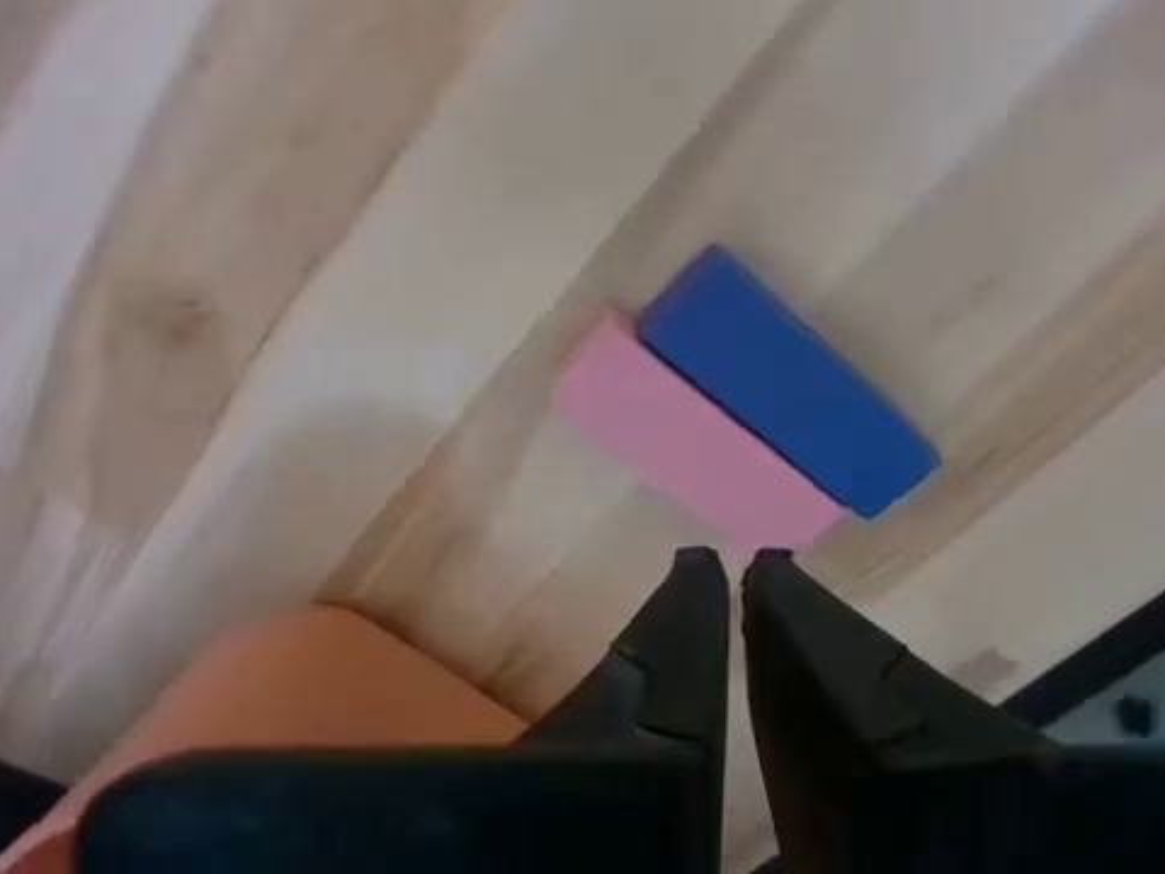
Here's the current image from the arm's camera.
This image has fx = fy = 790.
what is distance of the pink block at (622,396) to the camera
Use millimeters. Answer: 180 millimeters.
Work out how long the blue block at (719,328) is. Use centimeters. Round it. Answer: 8 centimeters.
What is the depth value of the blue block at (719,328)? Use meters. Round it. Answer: 0.17 meters.
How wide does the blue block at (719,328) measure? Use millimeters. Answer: 25 millimeters.
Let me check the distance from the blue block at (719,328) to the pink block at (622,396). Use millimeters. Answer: 27 millimeters.
